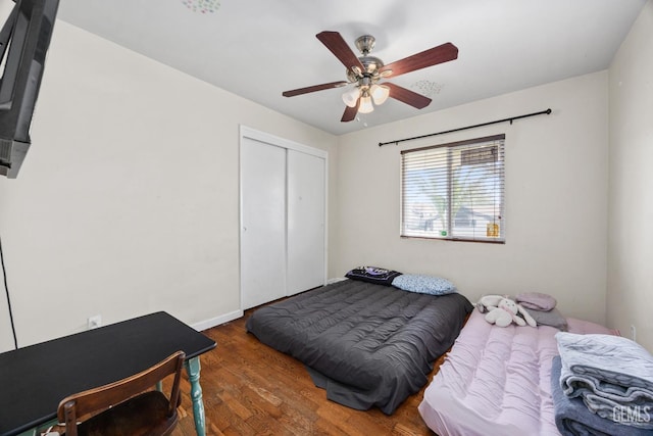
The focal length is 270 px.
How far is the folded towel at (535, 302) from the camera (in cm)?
252.5
